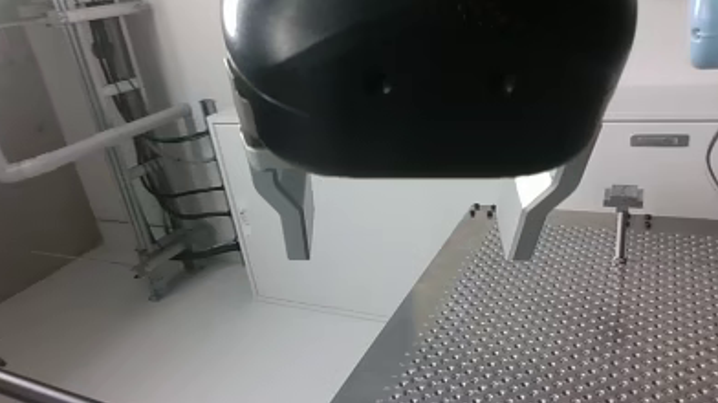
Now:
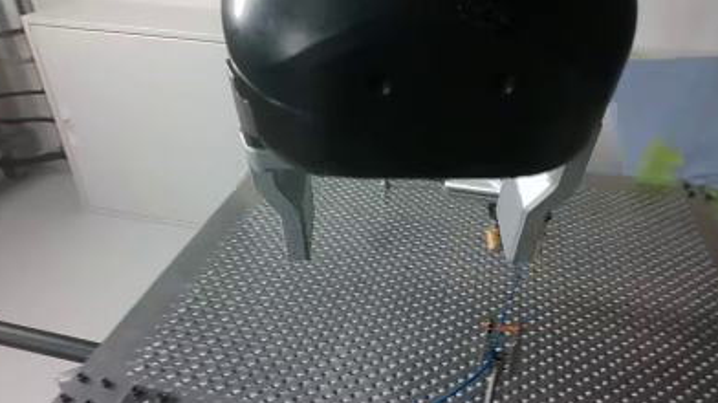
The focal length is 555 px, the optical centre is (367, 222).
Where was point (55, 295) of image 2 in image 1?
[225, 388]
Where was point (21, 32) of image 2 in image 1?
[206, 133]
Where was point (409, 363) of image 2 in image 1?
out of view
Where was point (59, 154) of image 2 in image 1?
[233, 246]
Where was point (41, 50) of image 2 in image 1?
[222, 147]
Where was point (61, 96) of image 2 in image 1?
[237, 189]
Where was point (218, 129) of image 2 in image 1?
[387, 212]
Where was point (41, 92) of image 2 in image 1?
[220, 188]
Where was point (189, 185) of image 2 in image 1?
[355, 273]
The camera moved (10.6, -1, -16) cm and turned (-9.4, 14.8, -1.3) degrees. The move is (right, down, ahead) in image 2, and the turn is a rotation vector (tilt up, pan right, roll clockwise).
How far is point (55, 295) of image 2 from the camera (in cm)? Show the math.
Same point in image 1: (225, 388)
Lens distortion: small
With the camera's turn undone = (225, 388) rotated by (9.4, -14.8, 1.3) degrees = (63, 299)
Parallax in x = 63 - 55 = 8 px, too small to triangulate
Estimated depth ≈ 174.2 cm
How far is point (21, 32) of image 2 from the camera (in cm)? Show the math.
Same point in image 1: (206, 133)
Lens distortion: small
With the camera's turn undone = (206, 133) rotated by (9.4, -14.8, 1.3) degrees = (25, 12)
Parallax in y = 12 - 32 = -20 px
Pixels from centre = 12 - 222 = -210 px
Depth = (focal length · move down - pixels from centre · move ahead) / parallax = (555 · (-1) - (-210) · (-16)) / (-20) = (-555 - 3360) / (-20) = -3915 / (-20) = 195.8 cm
